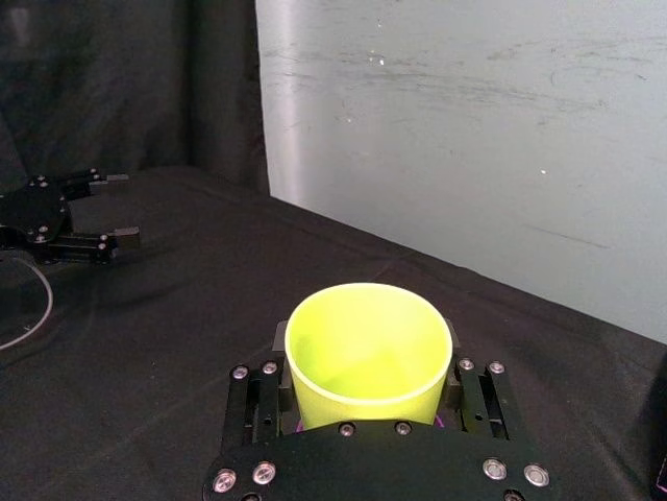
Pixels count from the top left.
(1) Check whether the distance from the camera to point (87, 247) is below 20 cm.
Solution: No
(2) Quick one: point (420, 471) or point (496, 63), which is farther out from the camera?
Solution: point (496, 63)
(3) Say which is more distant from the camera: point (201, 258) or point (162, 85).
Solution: point (162, 85)
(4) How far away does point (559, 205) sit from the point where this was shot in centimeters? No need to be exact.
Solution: 60
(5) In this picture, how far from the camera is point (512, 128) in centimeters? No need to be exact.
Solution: 61
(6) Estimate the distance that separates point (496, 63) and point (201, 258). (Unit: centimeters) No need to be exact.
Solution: 50
